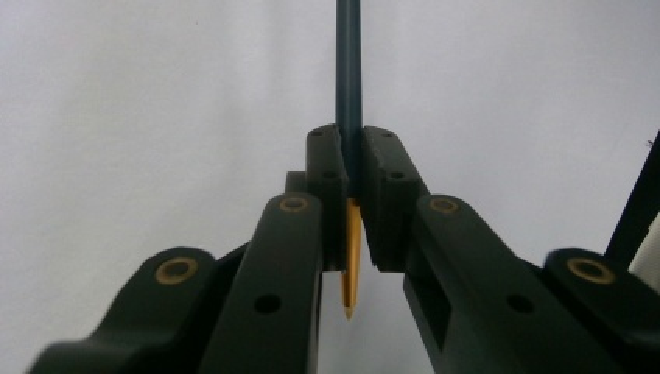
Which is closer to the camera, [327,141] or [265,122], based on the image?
[327,141]

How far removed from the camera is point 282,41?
0.507ft

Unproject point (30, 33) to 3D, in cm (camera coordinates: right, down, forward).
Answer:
(-12.9, -6.6, 14.4)

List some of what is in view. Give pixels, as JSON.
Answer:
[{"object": "dark pen", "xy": [347, 70]}]

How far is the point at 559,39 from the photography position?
6.65 inches

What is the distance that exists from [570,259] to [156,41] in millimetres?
169

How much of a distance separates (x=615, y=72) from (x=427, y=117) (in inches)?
4.09

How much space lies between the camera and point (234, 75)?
0.152 meters

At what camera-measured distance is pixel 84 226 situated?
0.143m

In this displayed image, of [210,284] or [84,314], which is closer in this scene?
[210,284]

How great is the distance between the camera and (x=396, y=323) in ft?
0.503

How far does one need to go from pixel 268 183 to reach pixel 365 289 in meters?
0.064

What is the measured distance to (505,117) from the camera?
0.164 m

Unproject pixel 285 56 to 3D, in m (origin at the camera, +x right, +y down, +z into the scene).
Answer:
(-0.020, -0.060, 0.154)

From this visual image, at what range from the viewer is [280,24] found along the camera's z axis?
15.5 cm

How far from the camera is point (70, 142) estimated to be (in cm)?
14.4

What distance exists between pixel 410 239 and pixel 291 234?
33mm
